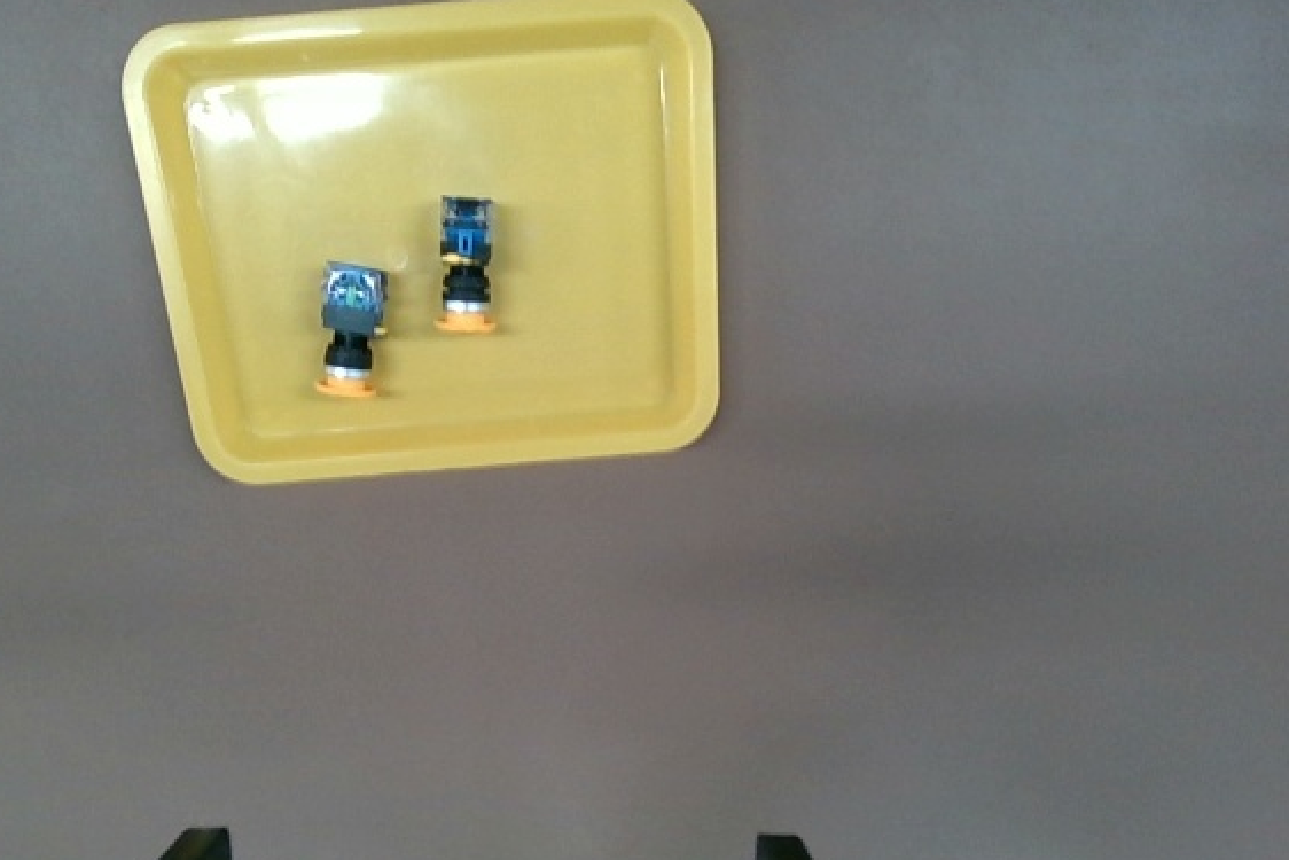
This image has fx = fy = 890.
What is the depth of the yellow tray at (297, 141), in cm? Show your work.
Real size ≈ 33.4 cm
Edges: (158, 258), (713, 214)
Size in the image = √((713 - 158)² + (258 - 214)²) = 557 px
Depth = focal length × real size / size in the image = 890 × 33.4 / 557 = 53.4 cm
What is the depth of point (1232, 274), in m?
0.57
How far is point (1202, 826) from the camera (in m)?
0.70
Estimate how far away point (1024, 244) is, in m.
0.56
